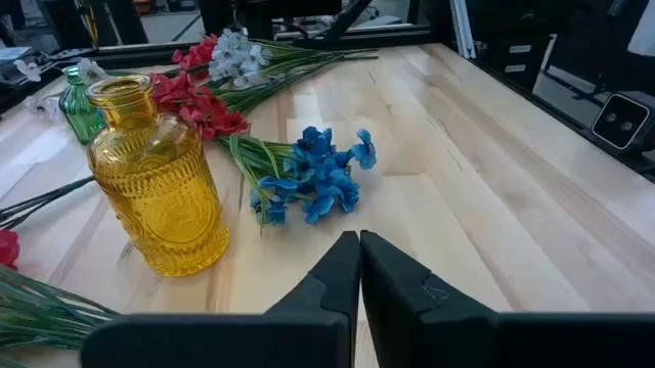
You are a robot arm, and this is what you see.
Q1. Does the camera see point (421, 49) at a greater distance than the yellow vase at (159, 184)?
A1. Yep.

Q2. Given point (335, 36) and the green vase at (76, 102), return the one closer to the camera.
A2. green vase at (76, 102)

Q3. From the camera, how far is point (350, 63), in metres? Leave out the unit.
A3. 0.579

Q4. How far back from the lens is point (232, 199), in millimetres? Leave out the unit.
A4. 299

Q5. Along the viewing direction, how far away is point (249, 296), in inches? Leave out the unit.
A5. 8.6

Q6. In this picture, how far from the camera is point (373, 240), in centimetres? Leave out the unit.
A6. 9.6

